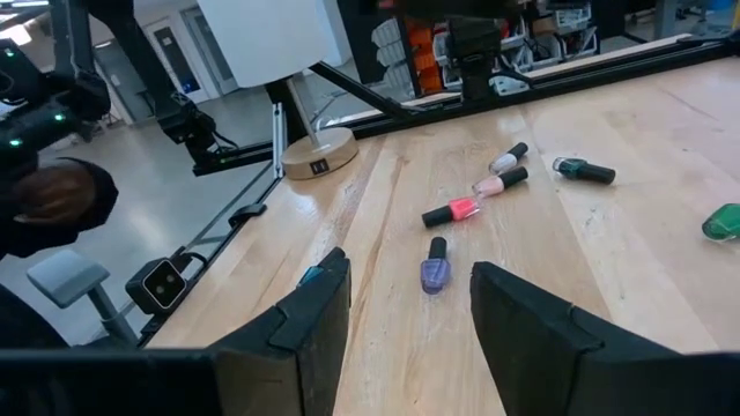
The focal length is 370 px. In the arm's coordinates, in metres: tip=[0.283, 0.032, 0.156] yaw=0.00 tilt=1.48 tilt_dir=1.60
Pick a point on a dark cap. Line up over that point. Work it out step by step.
Dark cap: at (437, 217)
Spot straight below the gripper: below the image
Offset right in the image ≈ 0.022 m
Offset up in the image ≈ 0.266 m
Image right, in the arm's axes = (cos(yaw), sin(yaw)) = (cos(0.00), sin(0.00)) = (1.000, 0.000)
Image up, in the arm's axes = (-sin(yaw), cos(yaw)) = (0.000, 1.000)
Move = offset right × image right + offset up × image up = 0.022 × (1.000, 0.000) + 0.266 × (0.000, 1.000) = (0.022, 0.266) m
New position = tip + move = (0.283, 0.032) + (0.022, 0.266) = (0.305, 0.298) m
Length of the move = √(0.022² + 0.266²) = 0.267 m
Lined up already (within 0.02 m)? 0.267 ≥ 0.02, so no
